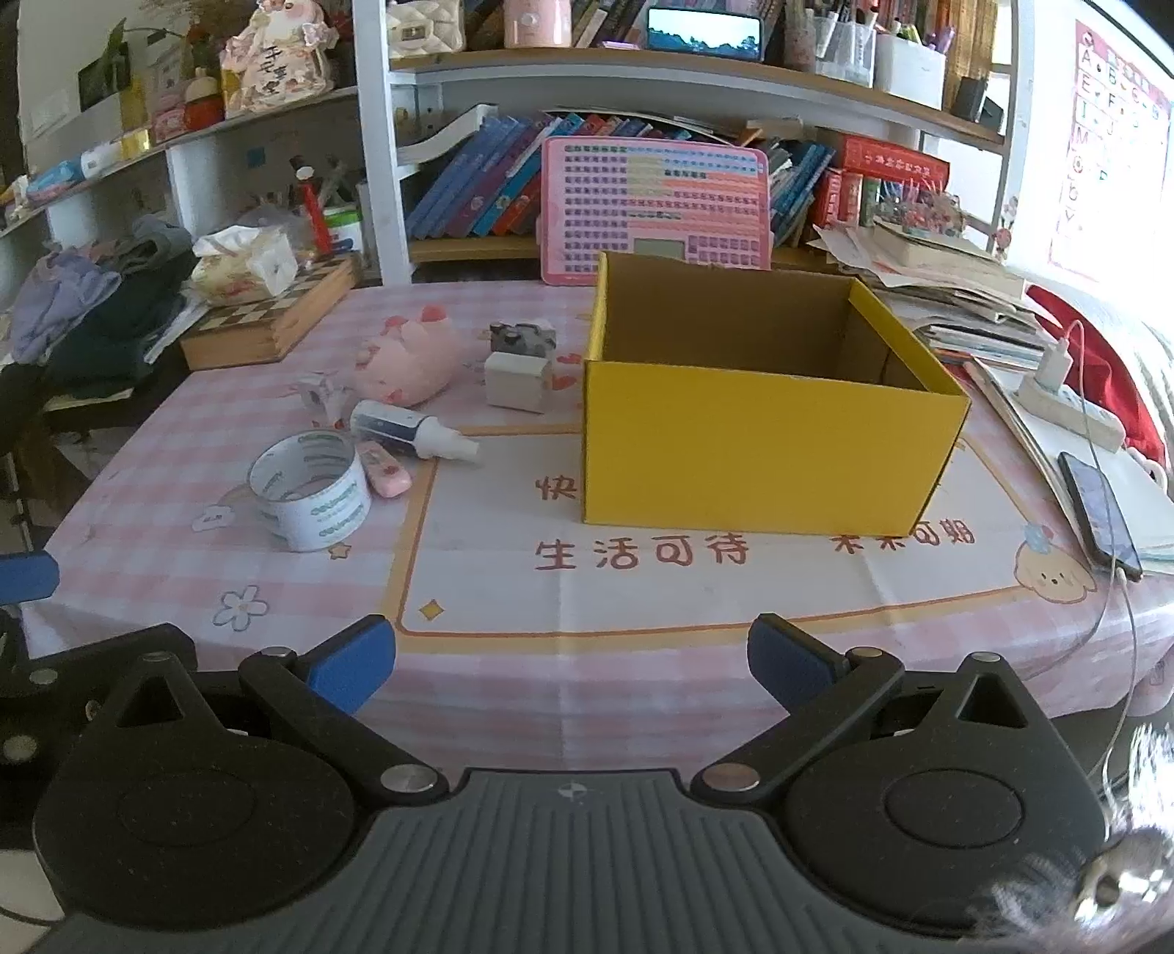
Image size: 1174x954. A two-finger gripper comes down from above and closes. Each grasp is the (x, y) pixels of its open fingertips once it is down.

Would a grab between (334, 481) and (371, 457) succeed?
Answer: Yes

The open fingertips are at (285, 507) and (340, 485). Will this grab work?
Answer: No

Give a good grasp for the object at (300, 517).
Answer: [[257, 520], [368, 473]]

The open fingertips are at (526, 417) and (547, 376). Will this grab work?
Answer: Yes

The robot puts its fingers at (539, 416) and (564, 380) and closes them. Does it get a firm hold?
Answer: No

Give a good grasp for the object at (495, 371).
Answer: [[483, 389], [557, 393]]

